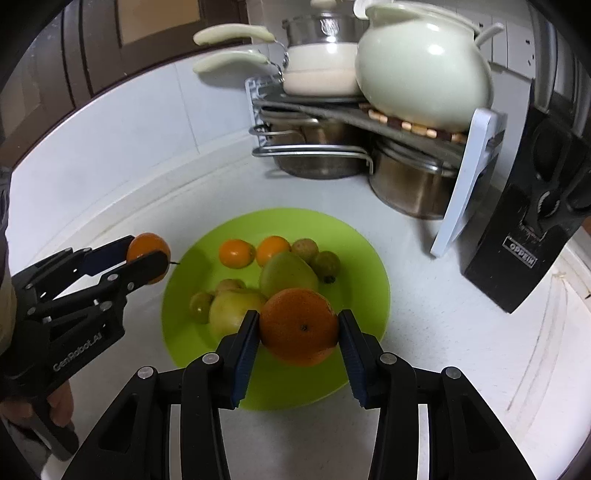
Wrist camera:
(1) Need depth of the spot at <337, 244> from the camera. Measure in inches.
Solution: ~9 inches
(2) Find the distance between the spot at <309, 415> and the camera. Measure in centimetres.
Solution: ~14 centimetres
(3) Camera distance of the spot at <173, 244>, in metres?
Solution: ~0.28 metres
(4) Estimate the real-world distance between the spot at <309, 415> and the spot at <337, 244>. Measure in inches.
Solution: ~7 inches
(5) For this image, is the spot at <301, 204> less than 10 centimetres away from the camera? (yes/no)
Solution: No
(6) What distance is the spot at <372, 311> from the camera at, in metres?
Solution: ~0.18 metres
